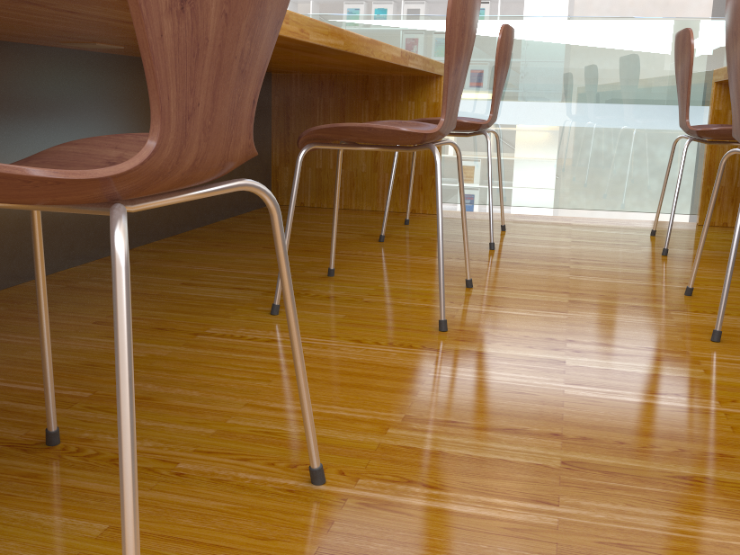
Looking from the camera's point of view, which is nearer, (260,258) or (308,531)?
(308,531)

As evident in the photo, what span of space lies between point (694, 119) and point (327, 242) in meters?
1.63

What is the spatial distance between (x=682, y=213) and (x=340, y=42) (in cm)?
200

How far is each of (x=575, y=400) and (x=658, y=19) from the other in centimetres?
236

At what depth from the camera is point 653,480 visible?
0.98 m

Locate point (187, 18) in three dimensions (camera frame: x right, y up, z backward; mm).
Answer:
(-135, 192, -588)

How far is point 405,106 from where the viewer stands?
322cm

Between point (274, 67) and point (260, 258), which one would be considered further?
point (274, 67)

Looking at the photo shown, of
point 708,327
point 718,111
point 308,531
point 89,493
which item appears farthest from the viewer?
point 718,111

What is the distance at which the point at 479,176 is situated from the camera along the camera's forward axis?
11.0 ft

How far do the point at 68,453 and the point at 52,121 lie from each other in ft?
3.93

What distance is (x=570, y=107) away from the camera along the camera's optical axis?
3.23m

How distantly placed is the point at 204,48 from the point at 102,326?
41.5 inches

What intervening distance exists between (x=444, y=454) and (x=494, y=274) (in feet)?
3.81

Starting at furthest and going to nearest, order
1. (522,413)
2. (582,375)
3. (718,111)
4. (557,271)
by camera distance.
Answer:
(718,111) → (557,271) → (582,375) → (522,413)

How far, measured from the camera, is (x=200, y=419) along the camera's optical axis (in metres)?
1.13

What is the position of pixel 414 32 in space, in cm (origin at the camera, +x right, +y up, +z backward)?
(19, 101, -327)

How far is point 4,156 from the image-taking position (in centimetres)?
180

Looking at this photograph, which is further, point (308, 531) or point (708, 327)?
point (708, 327)

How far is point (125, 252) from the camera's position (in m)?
0.55

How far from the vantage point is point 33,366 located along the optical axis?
1.33 metres

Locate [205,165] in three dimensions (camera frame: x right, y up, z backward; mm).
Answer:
(-142, 96, -687)

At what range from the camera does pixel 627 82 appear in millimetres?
3173
